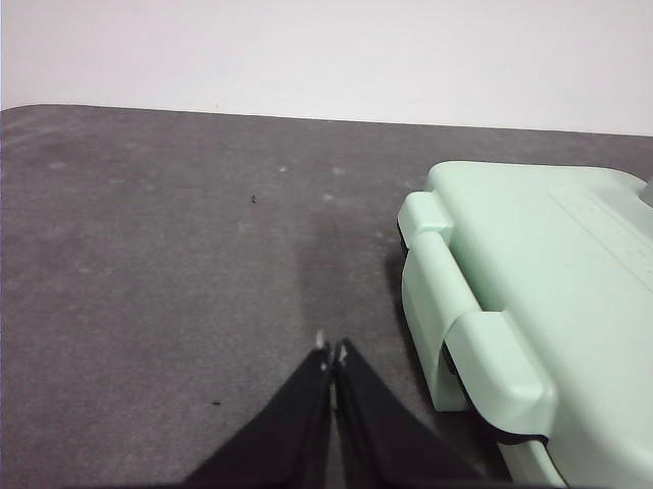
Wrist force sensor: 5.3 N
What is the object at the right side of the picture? A pale green, rounded plastic-looking case
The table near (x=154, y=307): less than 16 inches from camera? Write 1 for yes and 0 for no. 1
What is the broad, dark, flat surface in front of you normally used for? Putting things on
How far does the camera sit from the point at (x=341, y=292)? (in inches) 13.4 inches.
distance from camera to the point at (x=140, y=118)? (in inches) 24.5 inches.
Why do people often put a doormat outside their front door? So that people can wipe dirt off their shoes before going inside.
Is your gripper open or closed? My gripper is closed.
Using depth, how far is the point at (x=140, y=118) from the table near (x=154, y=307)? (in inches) 15.9 inches.
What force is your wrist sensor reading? 5.3 N
